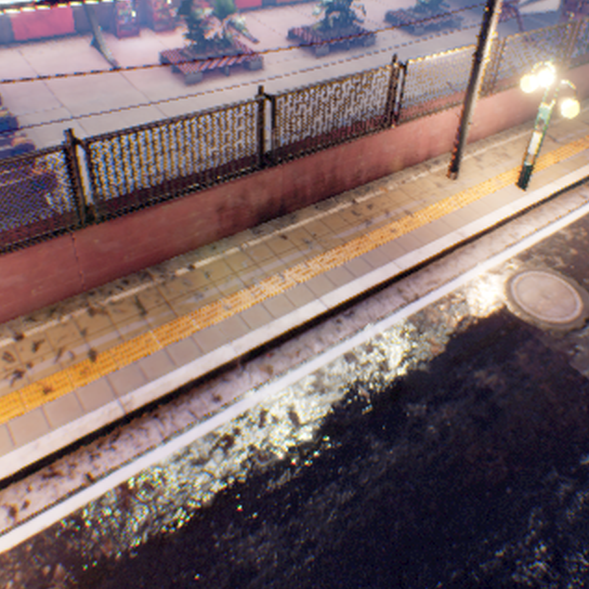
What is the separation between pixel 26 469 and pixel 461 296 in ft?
18.9

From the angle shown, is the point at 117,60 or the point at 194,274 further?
the point at 117,60

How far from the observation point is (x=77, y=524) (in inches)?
254

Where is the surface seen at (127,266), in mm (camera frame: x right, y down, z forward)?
(-2203, -450, 8343)

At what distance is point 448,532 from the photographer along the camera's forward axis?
21.0ft

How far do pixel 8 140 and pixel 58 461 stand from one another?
15.5 meters

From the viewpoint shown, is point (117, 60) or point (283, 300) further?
point (117, 60)

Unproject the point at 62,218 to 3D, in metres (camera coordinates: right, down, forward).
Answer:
(-2.86, -1.02, 7.73)

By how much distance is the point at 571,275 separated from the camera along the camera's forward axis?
9121 mm

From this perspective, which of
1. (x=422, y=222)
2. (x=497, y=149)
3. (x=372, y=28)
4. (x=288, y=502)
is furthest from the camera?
(x=372, y=28)

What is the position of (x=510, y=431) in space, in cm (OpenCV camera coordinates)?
(258, 157, 721)

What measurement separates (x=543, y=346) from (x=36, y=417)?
6258 millimetres

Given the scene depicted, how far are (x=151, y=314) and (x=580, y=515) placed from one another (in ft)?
18.0

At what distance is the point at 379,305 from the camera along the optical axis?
8.53 m

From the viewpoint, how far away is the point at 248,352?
7.70 m

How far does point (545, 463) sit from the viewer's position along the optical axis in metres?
6.94

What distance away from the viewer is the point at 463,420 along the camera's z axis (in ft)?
23.9

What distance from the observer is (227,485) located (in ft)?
22.1

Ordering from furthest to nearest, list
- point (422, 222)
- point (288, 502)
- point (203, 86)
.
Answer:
point (203, 86) → point (422, 222) → point (288, 502)

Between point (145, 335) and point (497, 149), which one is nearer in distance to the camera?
point (145, 335)

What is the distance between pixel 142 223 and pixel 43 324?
5.45 ft

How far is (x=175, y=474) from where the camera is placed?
268 inches

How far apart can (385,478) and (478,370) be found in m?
1.98
